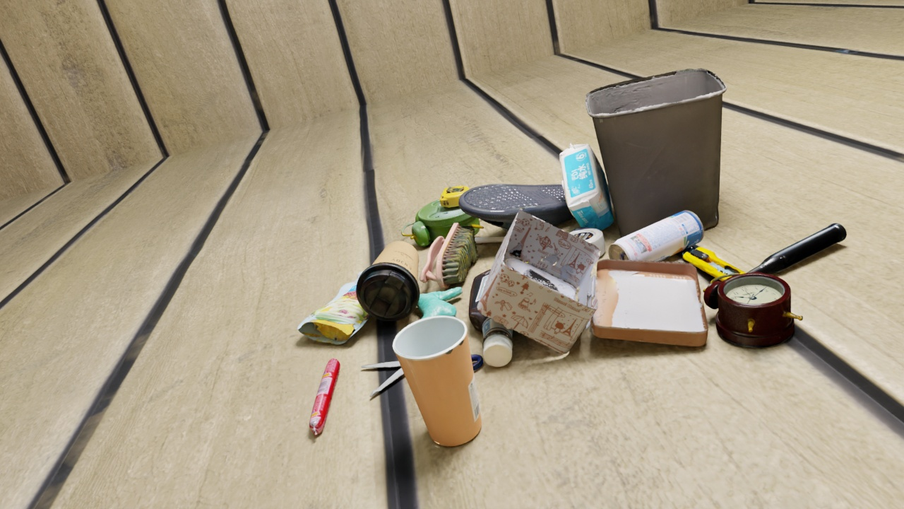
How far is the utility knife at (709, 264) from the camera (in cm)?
86.7
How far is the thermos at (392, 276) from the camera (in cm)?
97.5
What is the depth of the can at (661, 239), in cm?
94.0
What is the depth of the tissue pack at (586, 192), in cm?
108.7
